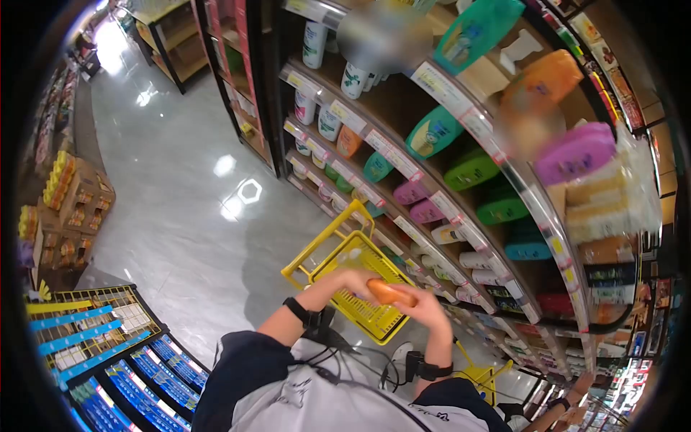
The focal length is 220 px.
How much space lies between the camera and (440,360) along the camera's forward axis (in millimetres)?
353

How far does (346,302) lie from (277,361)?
608 millimetres

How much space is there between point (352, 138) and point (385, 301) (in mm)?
433

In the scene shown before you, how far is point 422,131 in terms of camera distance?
1.269ft

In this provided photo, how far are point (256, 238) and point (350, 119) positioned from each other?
40.02 inches

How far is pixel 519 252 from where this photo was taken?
46.4cm

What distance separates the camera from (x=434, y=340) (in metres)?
0.374

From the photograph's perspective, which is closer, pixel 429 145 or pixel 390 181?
pixel 429 145

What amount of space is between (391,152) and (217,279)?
47.06 inches

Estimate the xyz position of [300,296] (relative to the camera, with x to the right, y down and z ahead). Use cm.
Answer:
(-10.1, 13.0, 38.9)

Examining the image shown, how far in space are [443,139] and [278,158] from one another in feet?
3.271

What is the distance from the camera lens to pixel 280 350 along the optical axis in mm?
318

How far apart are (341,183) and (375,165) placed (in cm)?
33.0

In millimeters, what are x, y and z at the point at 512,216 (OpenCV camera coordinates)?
(347, -21, 395)

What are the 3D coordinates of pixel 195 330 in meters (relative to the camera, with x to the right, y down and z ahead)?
(-1.027, 0.672, 1.035)

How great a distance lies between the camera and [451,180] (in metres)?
0.457

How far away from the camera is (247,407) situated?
0.139 metres

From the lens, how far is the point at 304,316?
1.227 feet

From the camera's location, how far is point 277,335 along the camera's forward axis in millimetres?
347
